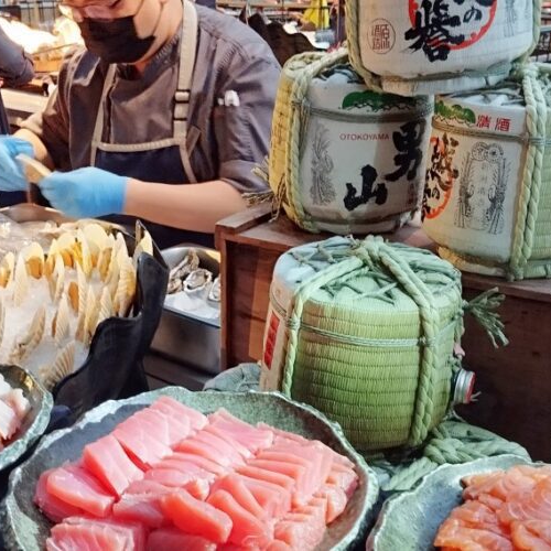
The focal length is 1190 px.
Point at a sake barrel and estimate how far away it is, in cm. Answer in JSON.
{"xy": [368, 336], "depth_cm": 156.9}
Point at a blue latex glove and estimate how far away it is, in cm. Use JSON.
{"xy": [85, 192], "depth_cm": 261.2}
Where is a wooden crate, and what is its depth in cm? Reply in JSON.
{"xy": [510, 375], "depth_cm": 174.5}
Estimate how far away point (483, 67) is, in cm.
167.5
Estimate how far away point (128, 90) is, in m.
2.82
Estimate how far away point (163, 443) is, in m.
1.51
